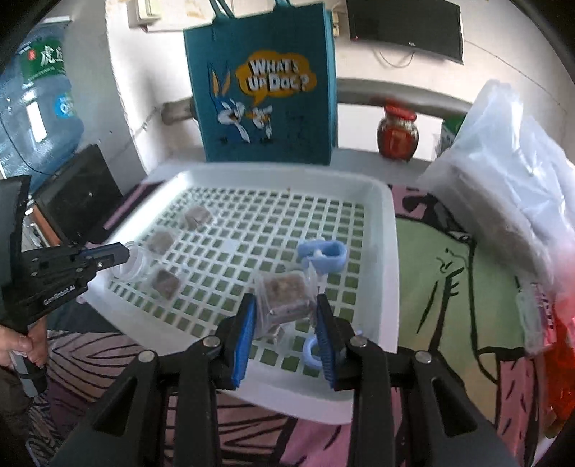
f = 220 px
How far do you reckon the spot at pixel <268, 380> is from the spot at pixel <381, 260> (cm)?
12.6 centimetres

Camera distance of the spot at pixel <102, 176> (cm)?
37.6 centimetres from the camera.

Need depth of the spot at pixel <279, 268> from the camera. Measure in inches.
7.8 inches.

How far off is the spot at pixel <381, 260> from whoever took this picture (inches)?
It's 6.6 inches away.

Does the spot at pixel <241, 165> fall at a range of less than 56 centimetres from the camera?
yes

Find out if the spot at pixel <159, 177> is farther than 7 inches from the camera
yes

